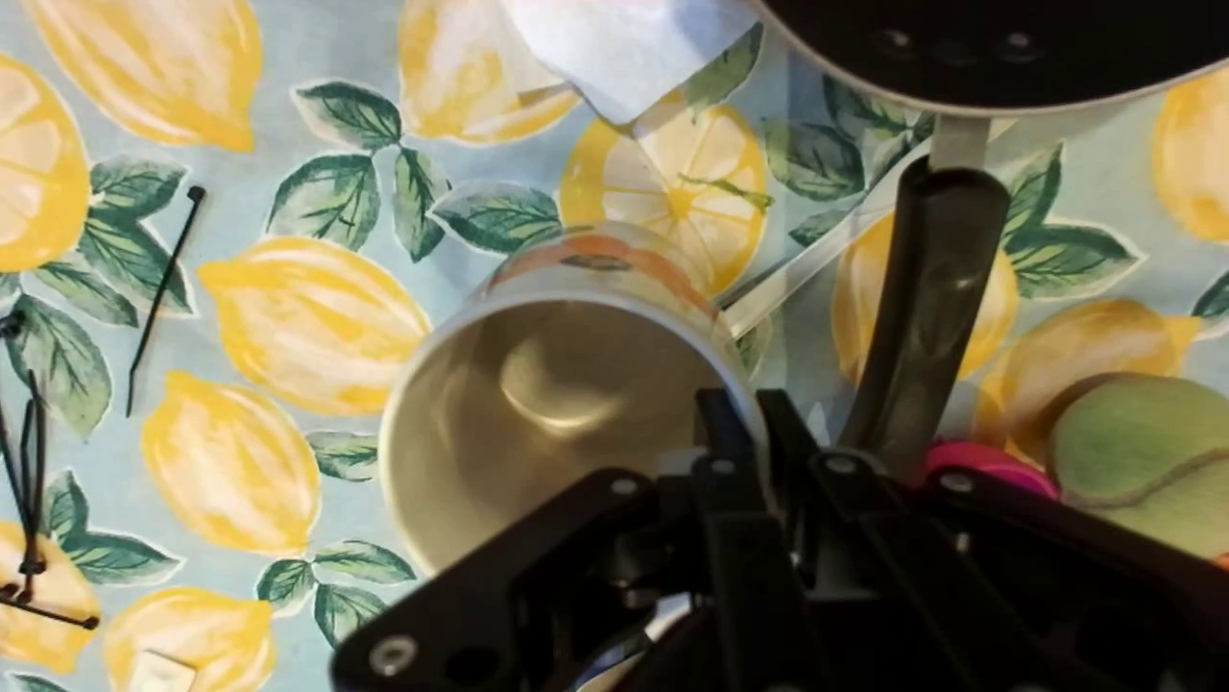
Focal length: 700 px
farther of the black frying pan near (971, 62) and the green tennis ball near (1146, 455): green tennis ball
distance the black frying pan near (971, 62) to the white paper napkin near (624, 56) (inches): 4
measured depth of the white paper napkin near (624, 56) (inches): 8
